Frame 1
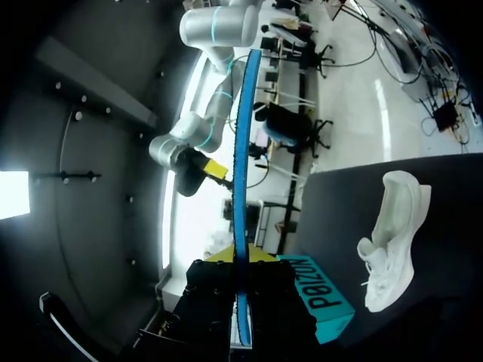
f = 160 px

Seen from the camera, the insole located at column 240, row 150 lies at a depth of 8.3 cm.
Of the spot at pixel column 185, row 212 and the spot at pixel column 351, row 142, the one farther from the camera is the spot at pixel column 185, row 212.
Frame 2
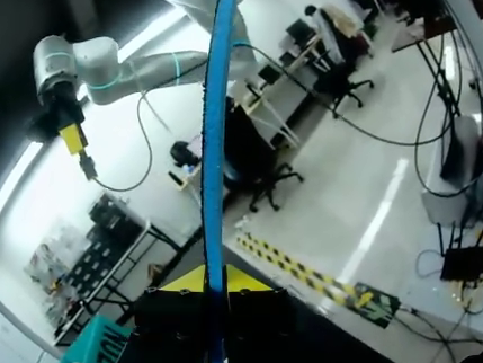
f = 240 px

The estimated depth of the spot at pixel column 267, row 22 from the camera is 342.1 cm.
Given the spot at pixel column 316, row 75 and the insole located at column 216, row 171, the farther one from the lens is the spot at pixel column 316, row 75.
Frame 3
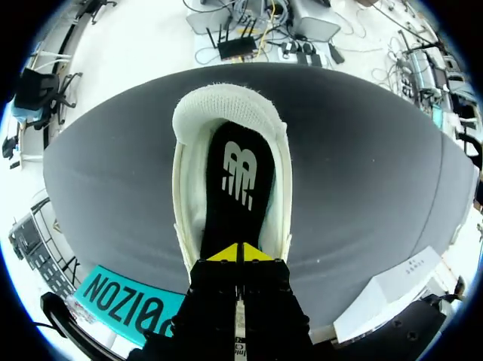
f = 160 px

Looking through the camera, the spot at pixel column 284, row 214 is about 10.1 cm away.
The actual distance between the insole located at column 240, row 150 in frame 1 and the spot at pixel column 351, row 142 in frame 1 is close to 184.1 cm.
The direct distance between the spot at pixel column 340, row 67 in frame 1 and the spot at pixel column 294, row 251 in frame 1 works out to 242.9 cm.
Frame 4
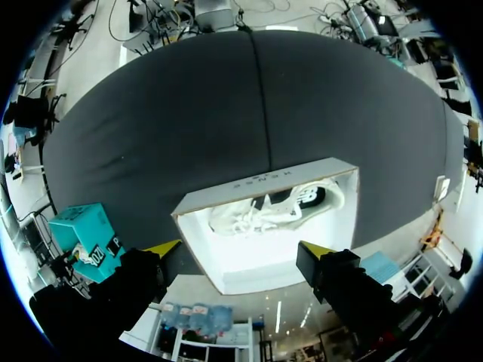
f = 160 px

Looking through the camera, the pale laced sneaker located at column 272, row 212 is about 28.2 cm away.
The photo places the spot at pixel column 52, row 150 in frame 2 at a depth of 241.5 cm.
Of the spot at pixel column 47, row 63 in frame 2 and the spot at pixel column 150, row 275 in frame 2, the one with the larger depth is the spot at pixel column 150, row 275 in frame 2.
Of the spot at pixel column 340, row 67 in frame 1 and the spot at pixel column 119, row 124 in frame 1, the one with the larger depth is the spot at pixel column 119, row 124 in frame 1.
